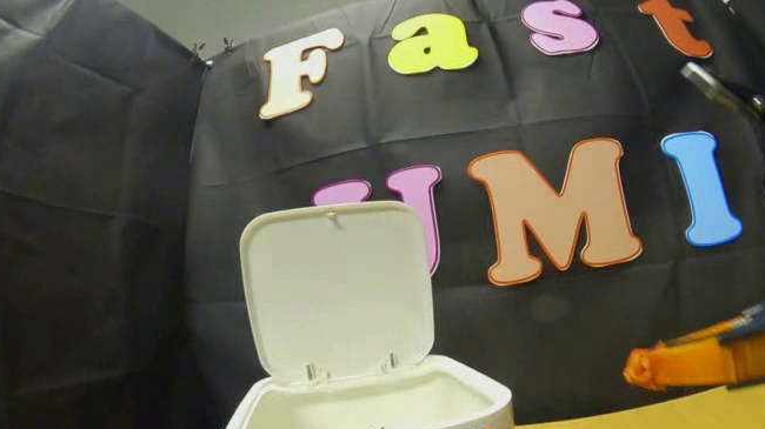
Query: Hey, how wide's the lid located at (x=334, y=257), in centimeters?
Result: Close to 17.8 cm.
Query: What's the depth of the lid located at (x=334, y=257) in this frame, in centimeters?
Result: I'd estimate 34.2 cm.
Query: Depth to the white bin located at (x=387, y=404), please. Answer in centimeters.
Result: Approximately 34.5 cm.
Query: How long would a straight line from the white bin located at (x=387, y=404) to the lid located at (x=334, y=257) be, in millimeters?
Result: It's about 174 mm.
